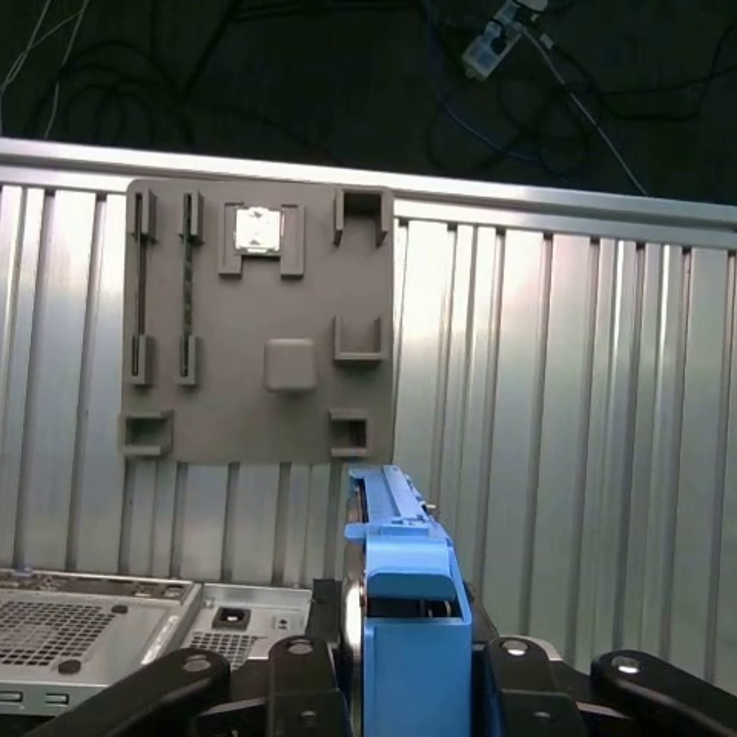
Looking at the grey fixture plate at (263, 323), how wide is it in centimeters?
~20.2 centimetres.
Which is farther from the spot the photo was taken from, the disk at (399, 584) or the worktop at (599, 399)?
The worktop.
